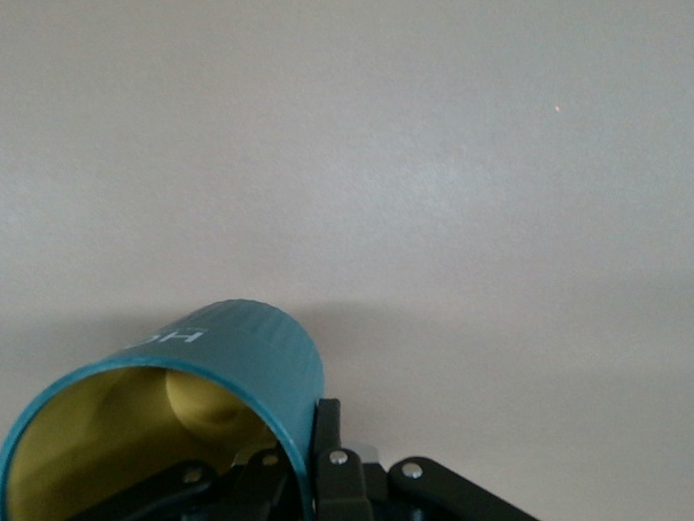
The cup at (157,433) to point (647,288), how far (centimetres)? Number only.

27.4

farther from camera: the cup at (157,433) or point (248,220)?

point (248,220)

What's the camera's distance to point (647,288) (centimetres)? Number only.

26.2

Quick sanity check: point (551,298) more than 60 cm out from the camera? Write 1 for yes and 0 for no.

0

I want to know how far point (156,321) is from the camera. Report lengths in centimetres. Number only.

24.7

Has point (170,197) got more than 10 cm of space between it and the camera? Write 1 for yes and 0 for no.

1

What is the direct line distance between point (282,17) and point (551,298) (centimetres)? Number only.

22.1

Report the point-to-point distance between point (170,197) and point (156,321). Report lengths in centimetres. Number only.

7.0

